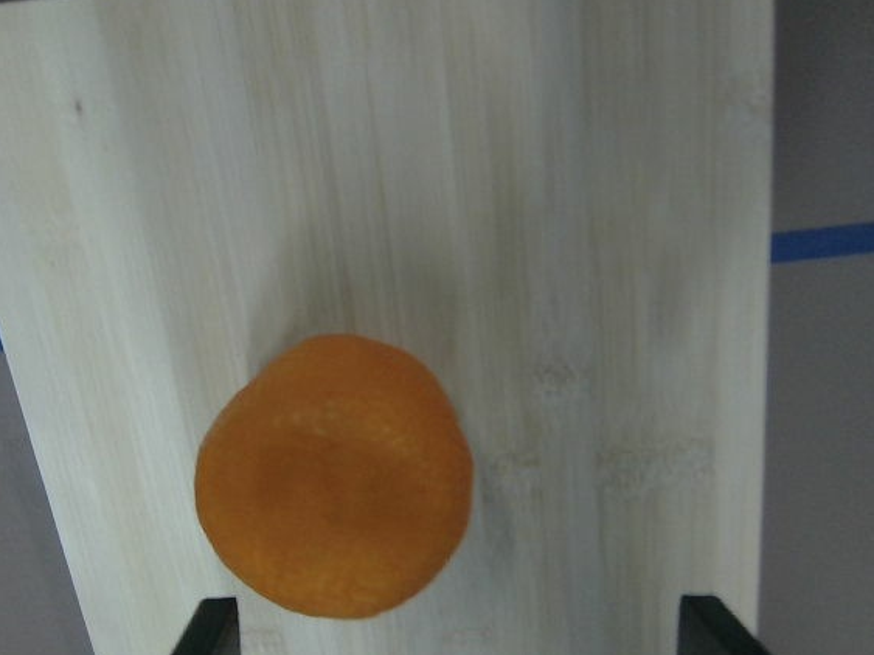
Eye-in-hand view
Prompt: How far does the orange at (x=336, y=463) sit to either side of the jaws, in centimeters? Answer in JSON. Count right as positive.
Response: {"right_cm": -2.7}

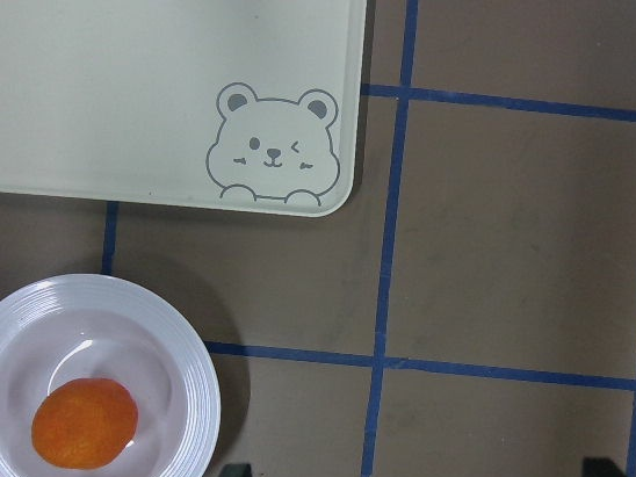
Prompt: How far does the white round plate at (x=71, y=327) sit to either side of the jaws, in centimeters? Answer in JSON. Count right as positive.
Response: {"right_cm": -27.1}

